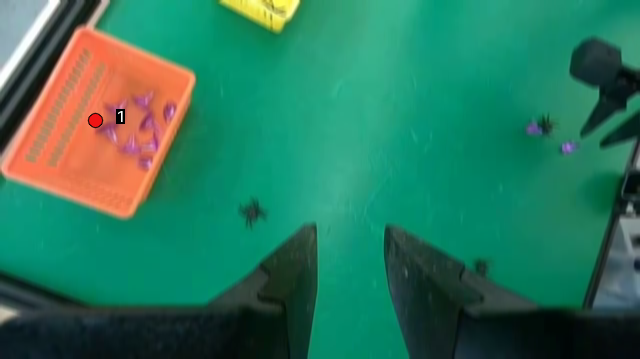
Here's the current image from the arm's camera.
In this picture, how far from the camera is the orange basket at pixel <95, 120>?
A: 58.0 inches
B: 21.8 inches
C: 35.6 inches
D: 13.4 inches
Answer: D
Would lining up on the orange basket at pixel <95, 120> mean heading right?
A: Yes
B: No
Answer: B
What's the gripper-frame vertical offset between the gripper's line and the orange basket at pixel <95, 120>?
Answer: 0.1 inches up.
